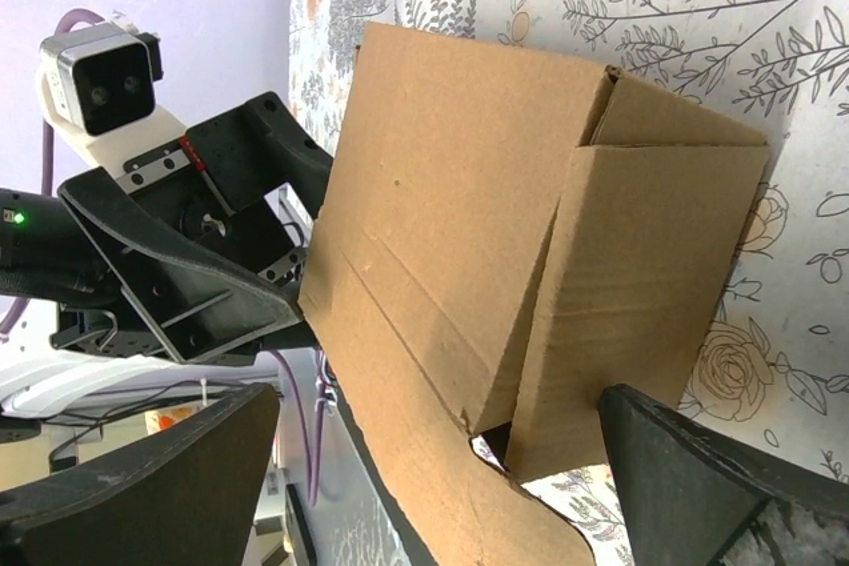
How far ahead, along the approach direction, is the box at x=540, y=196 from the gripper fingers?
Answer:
approximately 2.3 cm
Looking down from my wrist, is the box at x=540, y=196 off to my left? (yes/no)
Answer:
no
